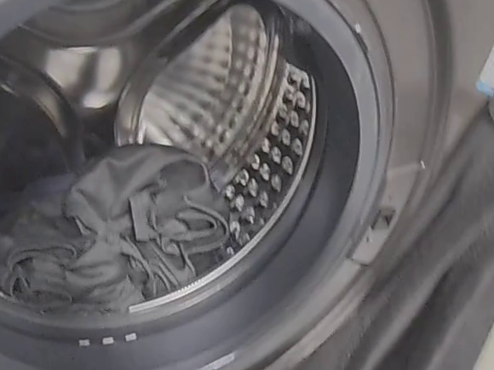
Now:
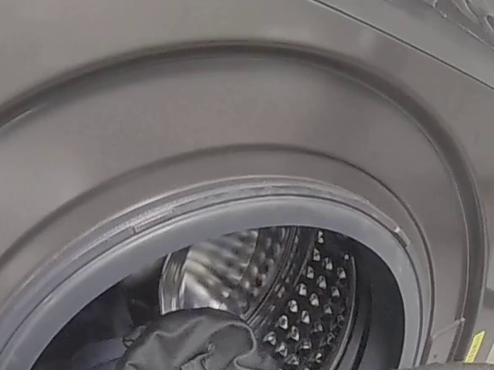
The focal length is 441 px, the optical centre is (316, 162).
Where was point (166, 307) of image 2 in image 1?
[121, 141]
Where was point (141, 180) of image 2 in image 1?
out of view
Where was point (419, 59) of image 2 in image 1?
out of view
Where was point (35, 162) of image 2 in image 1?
out of view
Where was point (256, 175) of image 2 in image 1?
out of view
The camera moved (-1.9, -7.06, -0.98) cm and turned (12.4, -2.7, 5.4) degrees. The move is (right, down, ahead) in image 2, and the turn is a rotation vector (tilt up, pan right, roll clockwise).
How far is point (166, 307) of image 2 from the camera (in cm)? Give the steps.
Same point in image 1: (121, 141)
Lens distortion: too large to triangulate
Estimated depth ≈ 50.5 cm
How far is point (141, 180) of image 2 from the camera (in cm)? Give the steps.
Same point in image 1: out of view, so can't triangulate
Estimated depth ≈ 18.8 cm
